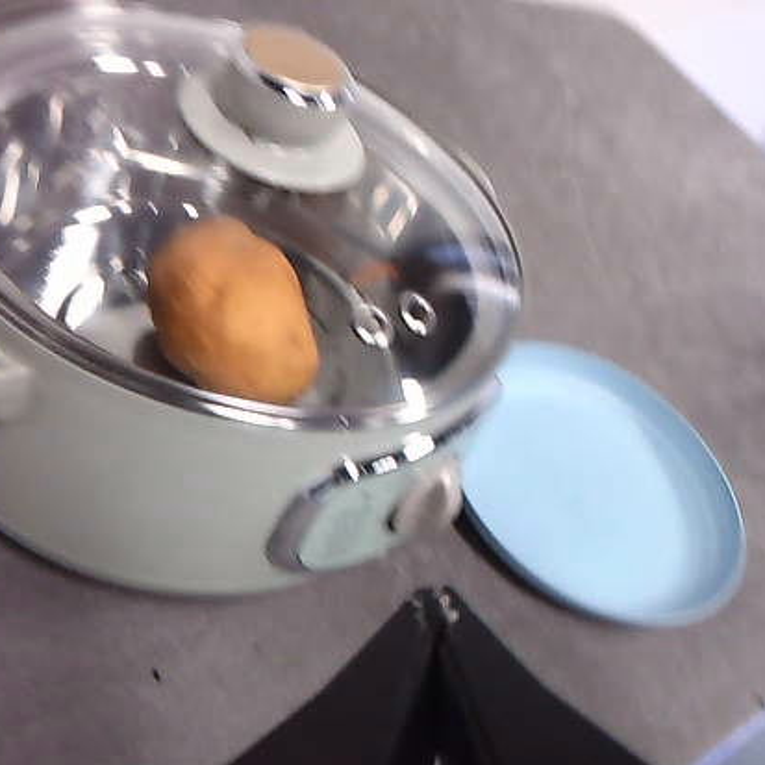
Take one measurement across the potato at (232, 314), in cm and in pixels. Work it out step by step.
Real size ≈ 6.3 cm
Endpoints: (158, 335), (303, 296)
Size in pixels = √((303 − 158)² + (335 − 296)²) = 150 px
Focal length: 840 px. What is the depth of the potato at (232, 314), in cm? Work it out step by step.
Depth = focal length × real size ÷ size in pixels = 840 × 6.3 ÷ 150 = 35.3 cm
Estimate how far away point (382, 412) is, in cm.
29.4
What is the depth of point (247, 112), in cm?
29.4
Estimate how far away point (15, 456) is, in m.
0.291
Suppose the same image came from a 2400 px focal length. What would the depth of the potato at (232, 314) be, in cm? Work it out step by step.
Depth = focal length × real size ÷ size in pixels = 2400 × 6.3 ÷ 150 = 100.8 cm
